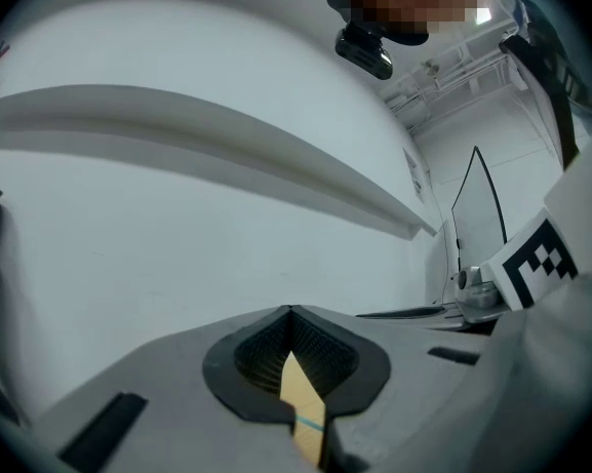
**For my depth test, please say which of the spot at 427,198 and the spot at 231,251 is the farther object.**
The spot at 427,198

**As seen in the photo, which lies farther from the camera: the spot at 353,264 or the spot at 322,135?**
The spot at 353,264

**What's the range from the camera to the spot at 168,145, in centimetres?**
~37 cm

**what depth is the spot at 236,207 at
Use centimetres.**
~48 cm

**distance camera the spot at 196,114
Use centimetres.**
~33 cm

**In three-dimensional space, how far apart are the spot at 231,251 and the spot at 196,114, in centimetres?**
~44 cm

